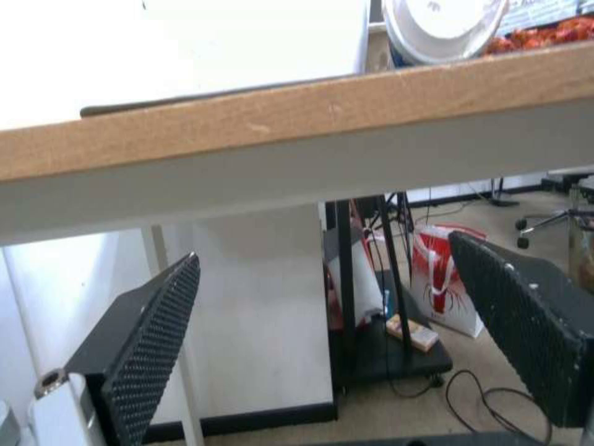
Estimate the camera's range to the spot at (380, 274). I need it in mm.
1608 mm
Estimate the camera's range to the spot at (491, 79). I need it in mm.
159 mm
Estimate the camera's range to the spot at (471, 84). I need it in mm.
160 mm
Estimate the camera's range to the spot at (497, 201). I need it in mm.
2802 mm
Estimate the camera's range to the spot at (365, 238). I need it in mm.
1232 mm
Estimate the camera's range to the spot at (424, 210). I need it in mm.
2908 mm
